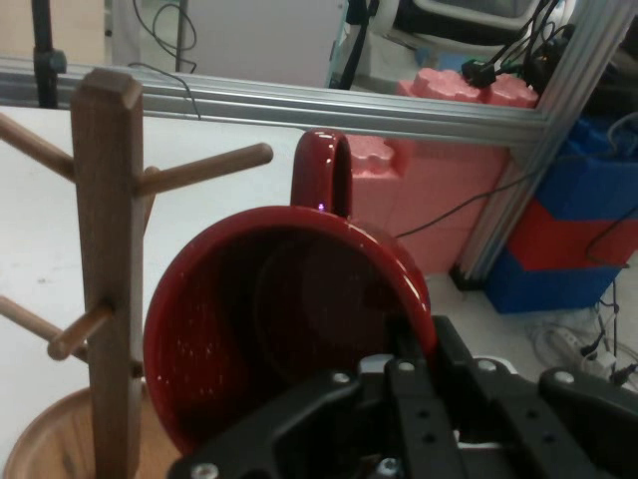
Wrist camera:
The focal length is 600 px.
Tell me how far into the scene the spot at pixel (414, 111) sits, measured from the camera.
Roughly 1092 mm.
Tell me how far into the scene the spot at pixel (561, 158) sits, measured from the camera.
Roughly 1220 mm.
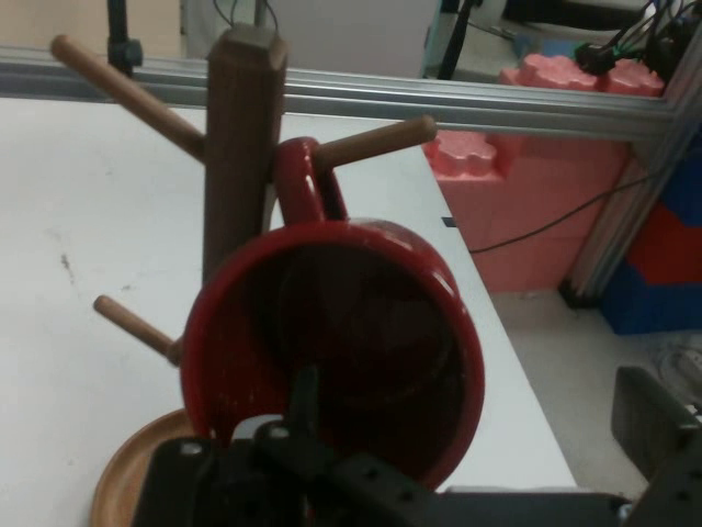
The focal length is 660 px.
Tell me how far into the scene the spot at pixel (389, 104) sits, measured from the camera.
Roughly 1001 mm.
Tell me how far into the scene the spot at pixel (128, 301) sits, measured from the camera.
Roughly 547 mm.
